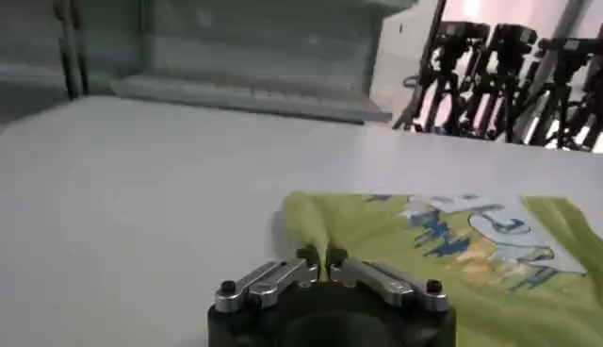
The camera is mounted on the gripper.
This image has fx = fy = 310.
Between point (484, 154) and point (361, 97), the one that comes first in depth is point (484, 154).
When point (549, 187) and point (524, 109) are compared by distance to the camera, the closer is point (549, 187).
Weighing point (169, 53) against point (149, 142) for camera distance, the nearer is point (149, 142).
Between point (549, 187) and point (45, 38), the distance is 162 centimeters.
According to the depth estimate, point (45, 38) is 117 centimeters from the camera.
